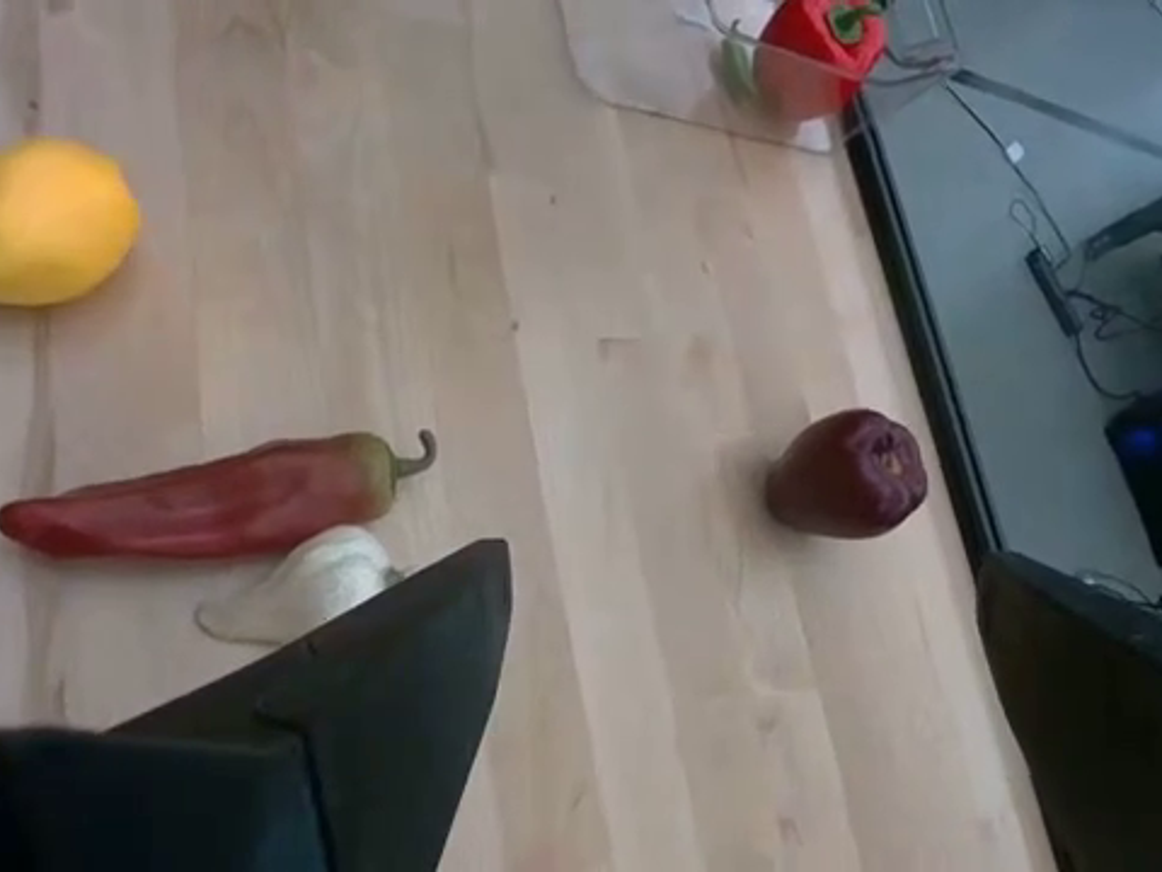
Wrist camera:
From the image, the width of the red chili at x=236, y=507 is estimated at 0.035 metres.
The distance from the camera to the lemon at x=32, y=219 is 0.261 metres.
